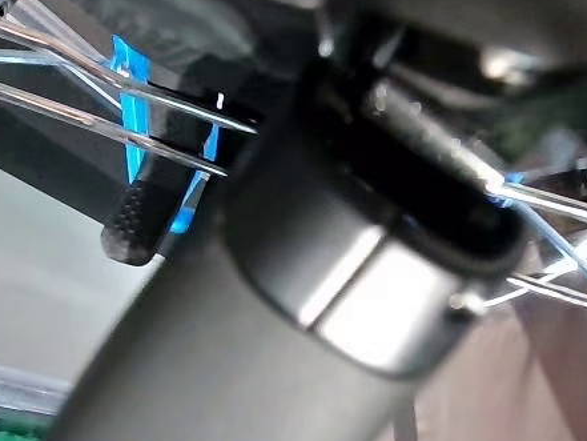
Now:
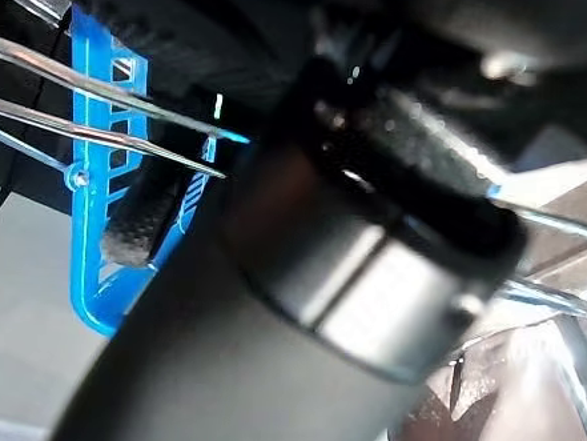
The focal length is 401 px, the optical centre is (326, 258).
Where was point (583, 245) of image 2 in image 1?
hidden
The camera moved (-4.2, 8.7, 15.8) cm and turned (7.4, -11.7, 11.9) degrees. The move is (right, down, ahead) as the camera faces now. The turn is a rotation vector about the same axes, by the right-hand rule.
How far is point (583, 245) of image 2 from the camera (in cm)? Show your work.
In image 1: hidden, so can't triangulate
Depth by eye: about 72.7 cm
